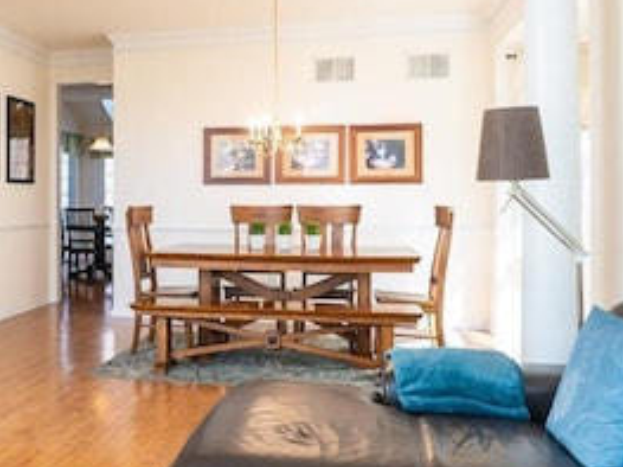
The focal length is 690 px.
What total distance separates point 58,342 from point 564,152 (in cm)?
389

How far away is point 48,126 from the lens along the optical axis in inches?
274

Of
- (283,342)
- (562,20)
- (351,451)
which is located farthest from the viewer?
(283,342)

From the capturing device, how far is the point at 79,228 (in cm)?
902

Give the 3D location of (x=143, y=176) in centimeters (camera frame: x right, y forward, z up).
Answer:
(-166, 649, 56)

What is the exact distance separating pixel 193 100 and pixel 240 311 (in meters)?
2.67

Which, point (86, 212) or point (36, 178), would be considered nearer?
point (36, 178)

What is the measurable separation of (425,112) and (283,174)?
1367 mm

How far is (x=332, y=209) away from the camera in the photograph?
17.0 feet

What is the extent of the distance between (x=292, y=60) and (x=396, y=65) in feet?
3.05

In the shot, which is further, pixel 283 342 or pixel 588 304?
pixel 283 342

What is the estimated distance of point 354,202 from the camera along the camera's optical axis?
21.1 ft

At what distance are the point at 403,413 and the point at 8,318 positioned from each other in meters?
4.87

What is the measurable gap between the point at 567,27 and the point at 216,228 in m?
4.00

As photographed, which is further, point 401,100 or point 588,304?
point 401,100

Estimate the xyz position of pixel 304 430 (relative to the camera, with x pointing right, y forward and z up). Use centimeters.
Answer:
(-4, 216, -59)

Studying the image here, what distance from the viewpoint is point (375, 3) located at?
5728 millimetres

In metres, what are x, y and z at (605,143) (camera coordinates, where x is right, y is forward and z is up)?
(1.30, 3.42, 0.43)

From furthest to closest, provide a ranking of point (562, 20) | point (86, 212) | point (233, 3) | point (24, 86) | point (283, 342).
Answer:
point (86, 212) → point (24, 86) → point (233, 3) → point (283, 342) → point (562, 20)

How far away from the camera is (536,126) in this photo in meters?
2.65

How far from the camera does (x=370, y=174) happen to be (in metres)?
6.37

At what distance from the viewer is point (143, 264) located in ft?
16.1

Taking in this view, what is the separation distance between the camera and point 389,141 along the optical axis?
249 inches
